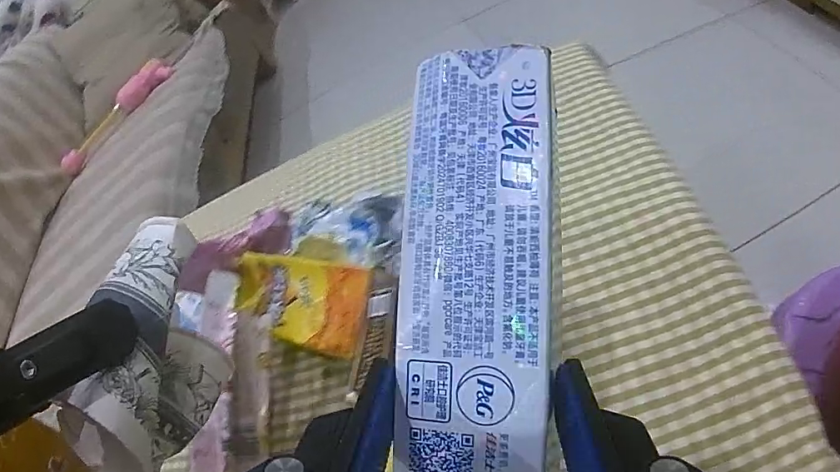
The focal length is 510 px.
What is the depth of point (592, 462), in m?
0.083
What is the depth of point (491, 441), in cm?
10.3
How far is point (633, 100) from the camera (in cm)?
106.1
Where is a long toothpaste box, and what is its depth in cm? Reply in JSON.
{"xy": [477, 320], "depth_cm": 10.8}
